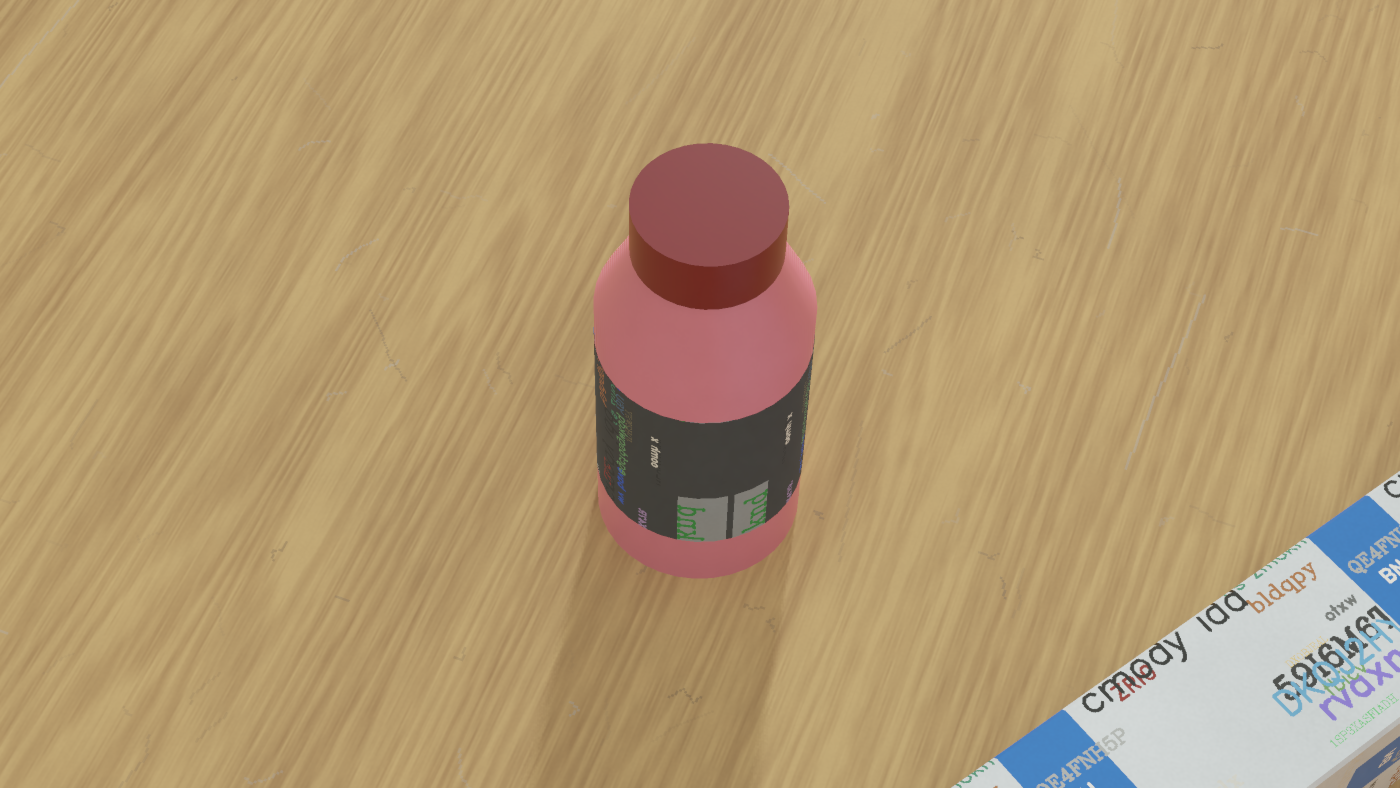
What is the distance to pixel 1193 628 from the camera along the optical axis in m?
0.465

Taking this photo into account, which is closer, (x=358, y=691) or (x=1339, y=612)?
(x=1339, y=612)

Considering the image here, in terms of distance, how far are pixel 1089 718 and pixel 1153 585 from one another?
74 millimetres

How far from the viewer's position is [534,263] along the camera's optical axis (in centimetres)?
56.8

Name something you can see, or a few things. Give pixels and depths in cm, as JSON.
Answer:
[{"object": "bottle", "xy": [703, 365], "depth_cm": 46.0}]

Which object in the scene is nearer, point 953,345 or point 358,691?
point 358,691

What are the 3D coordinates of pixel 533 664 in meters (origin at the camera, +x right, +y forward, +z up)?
(-0.035, 0.505, -0.057)

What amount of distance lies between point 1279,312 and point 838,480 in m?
0.115

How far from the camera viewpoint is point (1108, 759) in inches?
17.64

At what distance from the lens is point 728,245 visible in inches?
17.53

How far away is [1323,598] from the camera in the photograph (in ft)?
1.540

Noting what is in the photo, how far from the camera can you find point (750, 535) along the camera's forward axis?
0.510 metres

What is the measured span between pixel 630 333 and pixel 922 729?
10.6 cm

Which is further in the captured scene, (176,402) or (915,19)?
(915,19)

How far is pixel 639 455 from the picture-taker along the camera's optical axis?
0.487m

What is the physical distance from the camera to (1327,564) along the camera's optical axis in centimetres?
47.4

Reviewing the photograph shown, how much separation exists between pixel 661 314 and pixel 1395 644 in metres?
0.154

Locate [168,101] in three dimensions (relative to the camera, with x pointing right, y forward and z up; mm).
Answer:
(-131, 595, 72)
